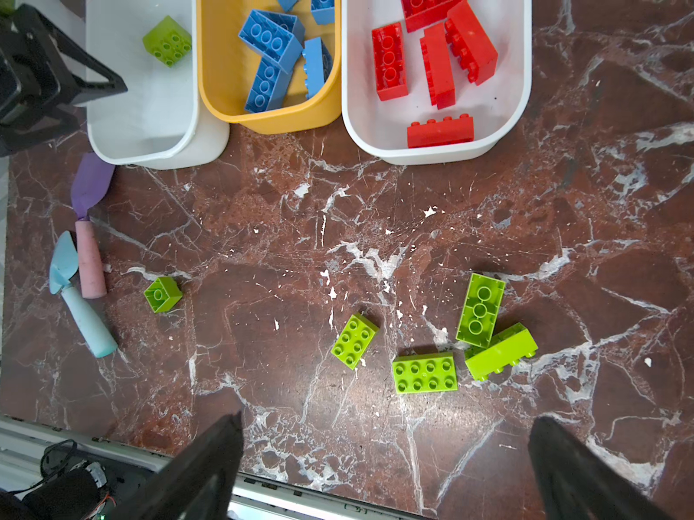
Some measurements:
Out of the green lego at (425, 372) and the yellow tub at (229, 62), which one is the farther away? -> the yellow tub
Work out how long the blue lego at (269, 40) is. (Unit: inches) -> 2.9 inches
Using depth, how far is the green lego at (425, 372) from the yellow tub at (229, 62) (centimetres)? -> 40.4 centimetres
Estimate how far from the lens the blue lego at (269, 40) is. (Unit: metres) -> 0.314 metres
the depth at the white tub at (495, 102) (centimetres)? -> 30.2 centimetres
